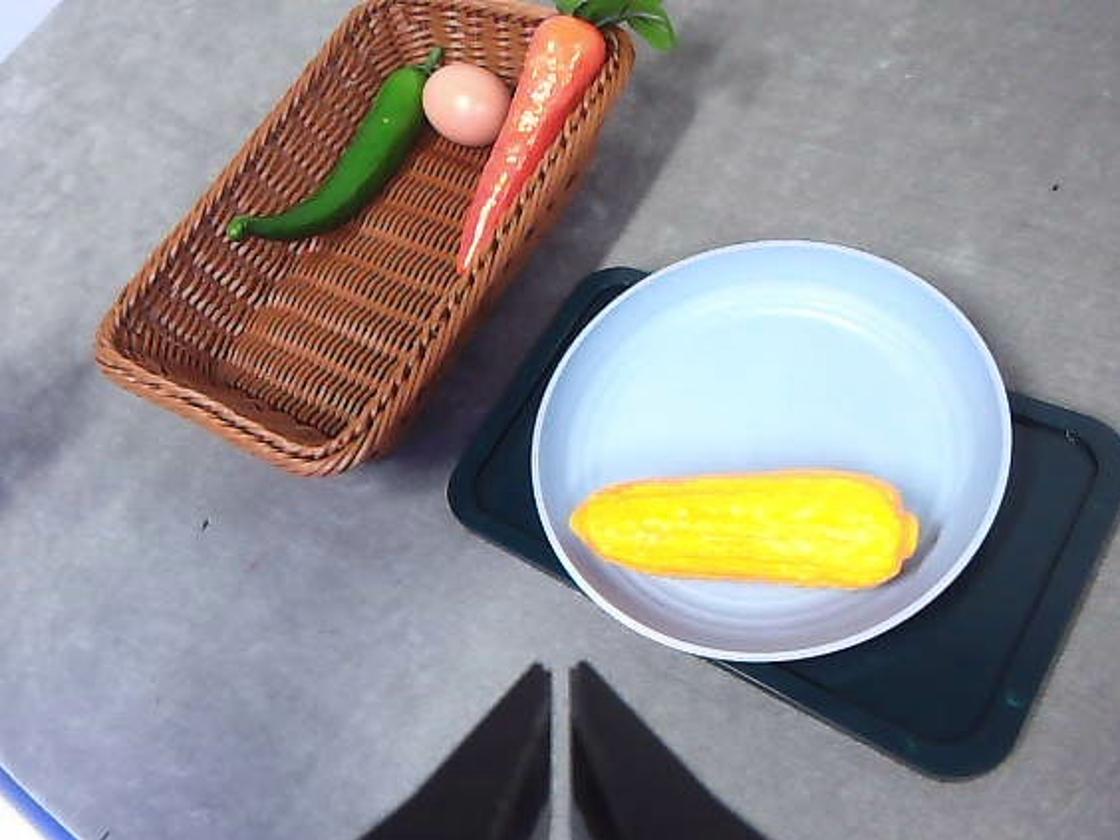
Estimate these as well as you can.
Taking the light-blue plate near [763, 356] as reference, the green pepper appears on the left side in the photo.
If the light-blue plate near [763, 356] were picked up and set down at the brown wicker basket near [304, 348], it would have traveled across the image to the left.
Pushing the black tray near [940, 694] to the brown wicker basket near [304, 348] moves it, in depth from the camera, farther
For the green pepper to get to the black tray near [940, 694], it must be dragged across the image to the right.
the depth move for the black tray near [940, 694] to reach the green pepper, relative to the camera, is farther
